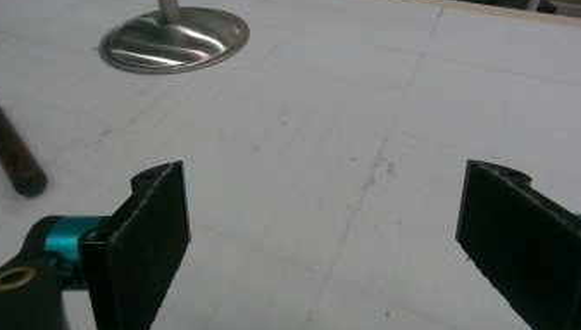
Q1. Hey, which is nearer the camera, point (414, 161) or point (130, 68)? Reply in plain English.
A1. It looks like point (414, 161) is nearer.

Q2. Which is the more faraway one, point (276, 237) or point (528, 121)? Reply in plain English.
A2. Looks like point (528, 121).

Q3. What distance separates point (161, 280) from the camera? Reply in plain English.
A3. 8.2 cm from the camera.

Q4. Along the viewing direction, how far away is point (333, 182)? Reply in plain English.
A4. Around 23.2 cm.

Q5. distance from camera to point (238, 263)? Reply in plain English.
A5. About 19.0 cm.

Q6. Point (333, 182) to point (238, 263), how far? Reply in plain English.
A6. Close to 7.8 cm.

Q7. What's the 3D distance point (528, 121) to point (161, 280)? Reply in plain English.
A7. 28.7 cm or so.

